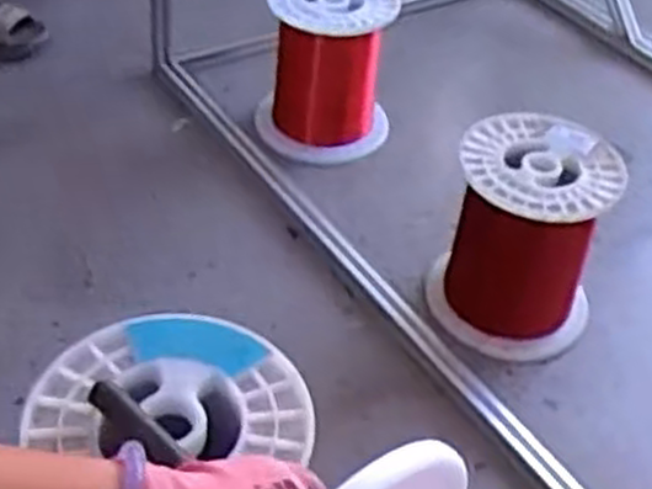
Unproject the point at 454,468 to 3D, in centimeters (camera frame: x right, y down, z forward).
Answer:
(6.4, 11.1, 49.7)

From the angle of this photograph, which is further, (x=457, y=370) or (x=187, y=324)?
(x=457, y=370)

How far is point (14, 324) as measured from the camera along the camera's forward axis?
124.5 centimetres

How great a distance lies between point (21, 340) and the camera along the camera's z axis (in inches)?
48.46

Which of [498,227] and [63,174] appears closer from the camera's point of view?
[498,227]

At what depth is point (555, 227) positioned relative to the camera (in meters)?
1.100

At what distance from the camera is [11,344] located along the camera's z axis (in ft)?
4.050

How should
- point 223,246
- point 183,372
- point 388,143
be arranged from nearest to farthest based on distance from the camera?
point 183,372
point 223,246
point 388,143

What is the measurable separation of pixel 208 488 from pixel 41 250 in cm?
93.6

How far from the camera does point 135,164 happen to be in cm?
155.6

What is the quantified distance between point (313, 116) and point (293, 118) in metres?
0.044

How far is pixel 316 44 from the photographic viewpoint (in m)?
1.372

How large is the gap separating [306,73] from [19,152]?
495mm

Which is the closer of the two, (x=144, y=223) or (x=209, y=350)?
(x=209, y=350)

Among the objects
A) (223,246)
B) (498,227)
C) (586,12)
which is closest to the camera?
(498,227)

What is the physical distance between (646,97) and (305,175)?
0.654m

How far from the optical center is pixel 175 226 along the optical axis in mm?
1431

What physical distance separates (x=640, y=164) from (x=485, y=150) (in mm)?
523

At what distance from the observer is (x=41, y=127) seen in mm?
1598

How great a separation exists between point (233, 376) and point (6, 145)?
106.8cm

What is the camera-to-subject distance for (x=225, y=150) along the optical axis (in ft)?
4.925

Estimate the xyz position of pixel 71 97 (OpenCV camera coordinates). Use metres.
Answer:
(-0.426, -0.245, 1.641)

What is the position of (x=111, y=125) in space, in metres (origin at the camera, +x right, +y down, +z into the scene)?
(-0.350, -0.194, 1.597)
